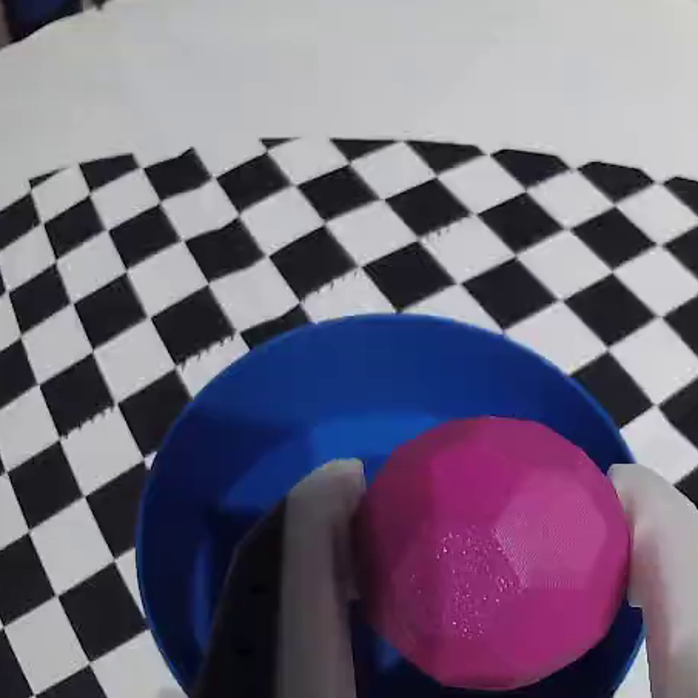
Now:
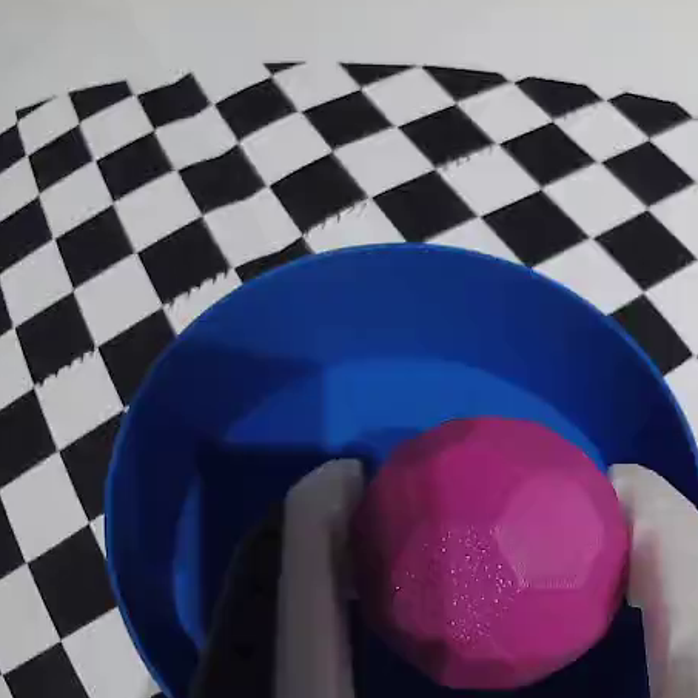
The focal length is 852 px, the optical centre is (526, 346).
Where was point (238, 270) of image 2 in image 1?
[243, 334]
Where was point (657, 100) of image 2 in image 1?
[623, 167]
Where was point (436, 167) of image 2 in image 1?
[420, 237]
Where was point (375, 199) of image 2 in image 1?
[364, 268]
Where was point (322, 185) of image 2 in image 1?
[317, 255]
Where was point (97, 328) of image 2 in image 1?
[116, 387]
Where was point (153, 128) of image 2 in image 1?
[159, 200]
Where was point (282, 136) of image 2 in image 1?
[279, 209]
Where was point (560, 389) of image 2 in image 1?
hidden
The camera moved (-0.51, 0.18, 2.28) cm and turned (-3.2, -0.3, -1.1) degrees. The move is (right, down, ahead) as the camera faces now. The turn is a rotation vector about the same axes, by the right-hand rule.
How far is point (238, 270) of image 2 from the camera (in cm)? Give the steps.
Same point in image 1: (243, 334)
Lens distortion: too large to triangulate
Depth by eye ≈ 19.5 cm
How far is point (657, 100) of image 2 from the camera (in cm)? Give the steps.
Same point in image 1: (623, 167)
Lens distortion: too large to triangulate
Depth by eye ≈ 24.6 cm
